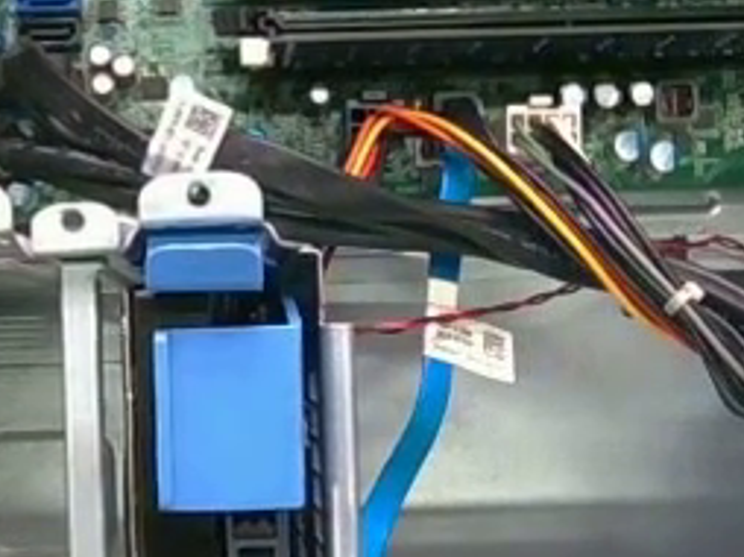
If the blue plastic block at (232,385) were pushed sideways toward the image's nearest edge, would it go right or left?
left

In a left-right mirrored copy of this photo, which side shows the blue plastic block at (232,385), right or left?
right

